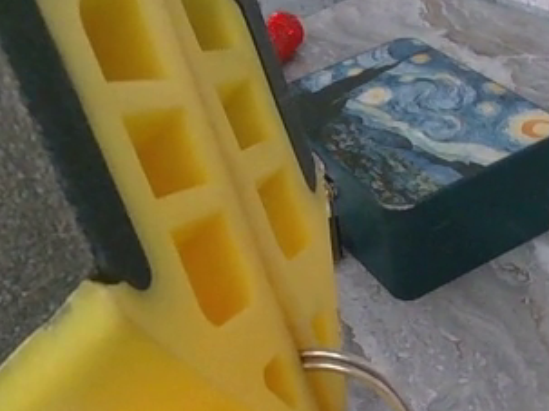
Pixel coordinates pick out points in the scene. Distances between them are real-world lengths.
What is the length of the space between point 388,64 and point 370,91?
0.124 feet

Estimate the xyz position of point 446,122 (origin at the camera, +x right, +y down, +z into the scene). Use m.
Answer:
(0.107, -0.051, 0.441)

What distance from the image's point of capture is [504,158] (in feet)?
1.32

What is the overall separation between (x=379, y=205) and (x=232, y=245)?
1.063 feet

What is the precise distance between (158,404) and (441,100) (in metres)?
0.42

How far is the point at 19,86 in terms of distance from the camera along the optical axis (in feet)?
0.18

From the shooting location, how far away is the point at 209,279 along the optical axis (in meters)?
0.07

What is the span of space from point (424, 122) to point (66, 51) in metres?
0.40

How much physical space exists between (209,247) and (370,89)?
430 mm

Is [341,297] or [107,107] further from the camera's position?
[341,297]

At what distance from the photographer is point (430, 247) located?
407 millimetres

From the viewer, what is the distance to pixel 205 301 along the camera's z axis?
74mm

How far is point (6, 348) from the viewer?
0.199 feet

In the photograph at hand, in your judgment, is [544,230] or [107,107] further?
[544,230]

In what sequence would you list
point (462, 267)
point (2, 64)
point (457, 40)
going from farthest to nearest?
point (457, 40) → point (462, 267) → point (2, 64)

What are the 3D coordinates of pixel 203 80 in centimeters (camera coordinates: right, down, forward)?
(-0.7, -1.3, 7.9)

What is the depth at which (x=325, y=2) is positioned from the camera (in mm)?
871

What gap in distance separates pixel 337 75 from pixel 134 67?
45.3 centimetres

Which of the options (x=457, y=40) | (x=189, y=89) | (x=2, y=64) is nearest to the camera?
(x=2, y=64)

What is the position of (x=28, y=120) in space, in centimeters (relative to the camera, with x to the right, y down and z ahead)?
(-1.8, -0.6, 5.4)

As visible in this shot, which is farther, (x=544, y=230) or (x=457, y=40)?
(x=457, y=40)

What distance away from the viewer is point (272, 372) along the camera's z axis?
2.92 inches

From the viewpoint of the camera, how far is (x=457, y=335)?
15.71 inches
